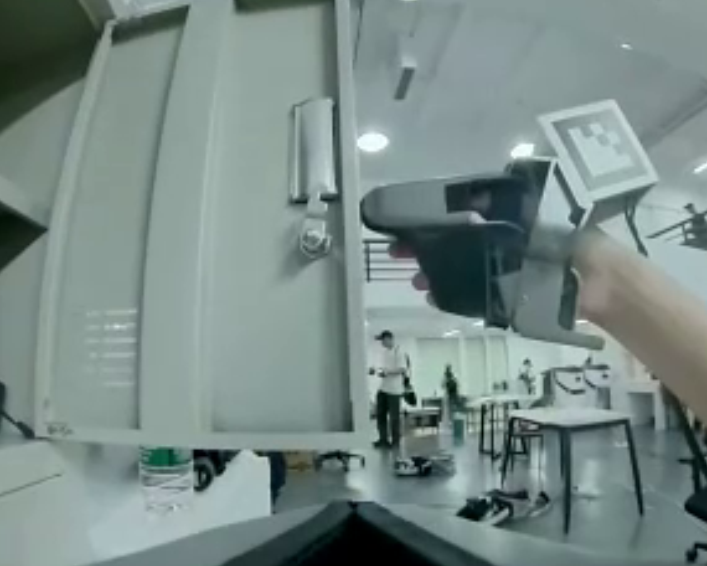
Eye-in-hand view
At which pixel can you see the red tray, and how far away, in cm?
There isn't a red tray in this view.
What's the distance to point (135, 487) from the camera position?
Approximately 37.9cm.
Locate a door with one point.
(204, 249)
